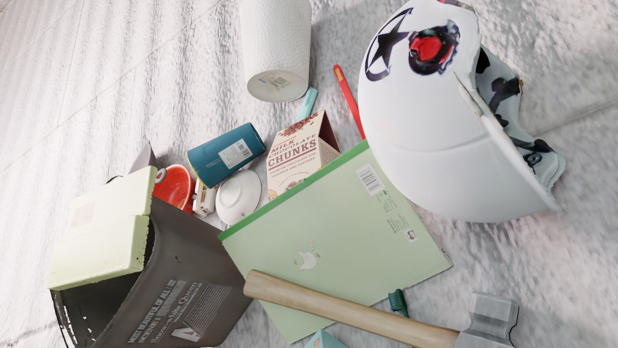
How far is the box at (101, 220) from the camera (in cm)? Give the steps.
Edges: (156, 167), (48, 288)
Actual size ≈ 20.8 cm
Size in pixels = √((156 − 48)² + (288 − 167)²) = 162 px
Focal length ≈ 440 px
Depth = focal length × actual size ÷ size in pixels = 440 × 20.8 ÷ 162 = 56.5 cm
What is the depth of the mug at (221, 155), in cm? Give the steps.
Edges: (194, 173), (259, 135)
Actual size ≈ 13.2 cm
Size in pixels = √((259 − 194)² + (173 − 135)²) = 75 px
Depth = focal length × actual size ÷ size in pixels = 440 × 13.2 ÷ 75 = 77.4 cm
